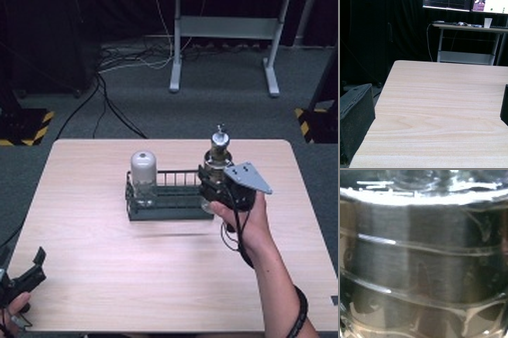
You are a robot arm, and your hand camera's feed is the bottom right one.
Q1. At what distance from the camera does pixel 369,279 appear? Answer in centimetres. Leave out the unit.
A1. 6.0

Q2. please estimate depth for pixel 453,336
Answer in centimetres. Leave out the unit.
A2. 6.7

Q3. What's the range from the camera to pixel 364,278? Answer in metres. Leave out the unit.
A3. 0.061

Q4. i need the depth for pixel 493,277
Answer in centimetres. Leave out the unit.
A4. 6.4

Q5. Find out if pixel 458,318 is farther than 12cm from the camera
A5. No.

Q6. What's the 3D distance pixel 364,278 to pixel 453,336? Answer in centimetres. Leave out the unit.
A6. 2.8

